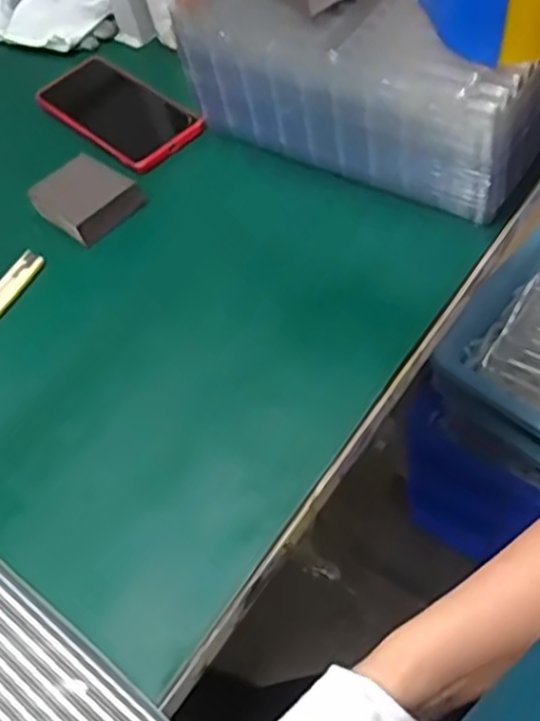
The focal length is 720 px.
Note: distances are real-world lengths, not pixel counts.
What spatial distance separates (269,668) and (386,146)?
0.659 metres

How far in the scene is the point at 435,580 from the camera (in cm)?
107.6

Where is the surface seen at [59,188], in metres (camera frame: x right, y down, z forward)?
(-0.162, -0.132, 0.573)

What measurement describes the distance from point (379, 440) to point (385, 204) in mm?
729

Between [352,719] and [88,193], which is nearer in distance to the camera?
[352,719]

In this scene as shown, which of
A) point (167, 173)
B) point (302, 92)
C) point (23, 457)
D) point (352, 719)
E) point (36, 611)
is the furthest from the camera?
point (167, 173)

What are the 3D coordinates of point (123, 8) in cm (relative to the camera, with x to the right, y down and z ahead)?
(-13.6, -32.9, 69.1)

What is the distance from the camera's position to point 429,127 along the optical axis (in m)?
0.483

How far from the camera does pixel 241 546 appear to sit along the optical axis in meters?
0.413

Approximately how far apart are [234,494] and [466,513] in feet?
2.125

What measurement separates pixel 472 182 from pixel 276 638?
0.636 metres

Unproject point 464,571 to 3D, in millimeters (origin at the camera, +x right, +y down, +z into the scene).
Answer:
(289, 313, 1046)

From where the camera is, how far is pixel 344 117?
518mm

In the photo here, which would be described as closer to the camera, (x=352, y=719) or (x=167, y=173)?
(x=352, y=719)

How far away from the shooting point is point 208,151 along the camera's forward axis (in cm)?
62.1

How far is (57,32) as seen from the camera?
711 millimetres

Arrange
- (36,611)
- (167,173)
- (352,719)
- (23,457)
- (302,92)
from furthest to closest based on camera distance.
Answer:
1. (167,173)
2. (302,92)
3. (23,457)
4. (36,611)
5. (352,719)

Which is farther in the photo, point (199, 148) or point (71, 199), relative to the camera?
point (199, 148)

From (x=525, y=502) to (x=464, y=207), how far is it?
0.472m

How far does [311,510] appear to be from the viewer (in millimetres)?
429

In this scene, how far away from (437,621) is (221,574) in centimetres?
12.2

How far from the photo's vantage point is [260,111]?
56.9 cm

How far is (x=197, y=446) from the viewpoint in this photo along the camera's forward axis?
45.4cm
